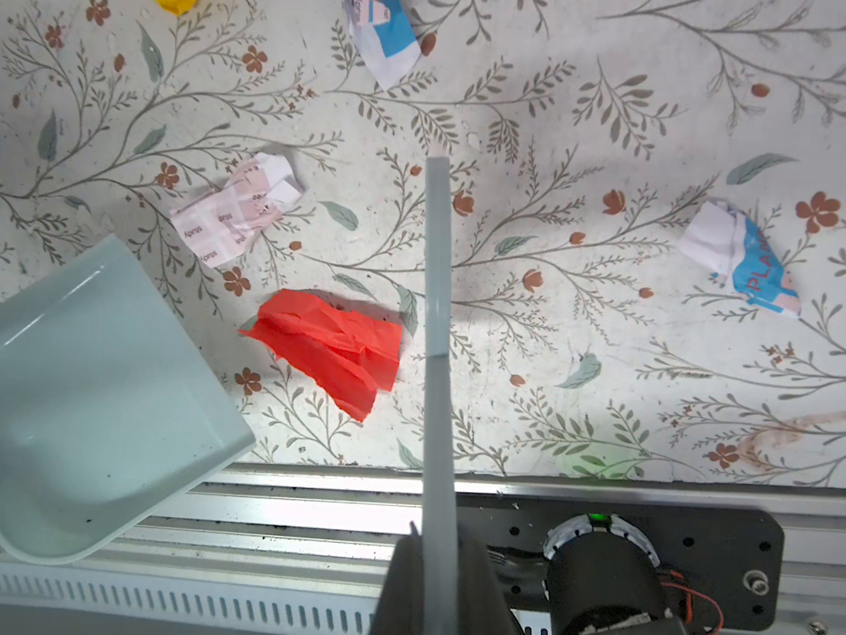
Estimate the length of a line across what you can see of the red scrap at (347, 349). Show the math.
True size ≈ 9.2 cm
Endpoints: (276, 295), (393, 385)
Size in the image = √((393 - 276)² + (385 - 295)²) = 148 px
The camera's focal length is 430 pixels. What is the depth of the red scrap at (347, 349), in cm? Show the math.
Depth = focal length × true size / size in the image = 430 × 9.2 / 148 = 26.7 cm
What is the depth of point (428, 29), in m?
0.227
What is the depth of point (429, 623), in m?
0.073
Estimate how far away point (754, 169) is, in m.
0.213
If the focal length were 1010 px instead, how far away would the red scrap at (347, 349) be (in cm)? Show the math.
Depth = focal length × true size / size in the image = 1010 × 9.2 / 148 = 62.8 cm
